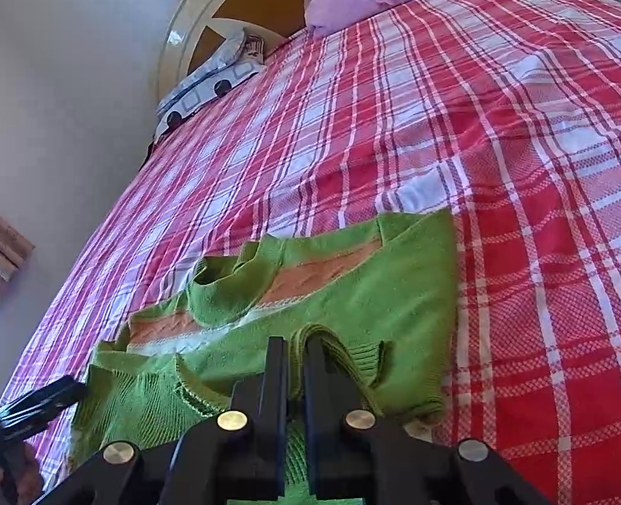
Prompt: closest to cam between the spot at 441,164 and the spot at 57,83? Answer in a sentence.
Response: Of the spot at 441,164 and the spot at 57,83, the shallower in depth is the spot at 441,164.

Prompt: Quick one: how much further out is the spot at 237,248 than the spot at 517,235 (centimeters)? Answer in a sentence.
Response: The depth of the spot at 237,248 minus the depth of the spot at 517,235 comes out to 20.9 centimeters.

Prompt: At what distance from the camera does the sweater seen at 404,272 appear (centimeters)? Answer in a sentence.
Response: The sweater seen at 404,272 is at a depth of 25.2 centimeters.

Prompt: How much distance separates the camera from the spot at 251,120 (centimeters)? Answer in a sentence.
Response: From where the picture was taken, the spot at 251,120 is about 84.1 centimeters away.

Prompt: For this image, determine the depth of the spot at 151,60. Measure in centimeters. Answer in a sentence.
Response: The camera is separated from the spot at 151,60 by 167.3 centimeters.

Prompt: From the camera, how far is the spot at 337,321 (centimeters)? Answer in a sentence.
Response: From the lens, the spot at 337,321 is about 26.1 centimeters away.

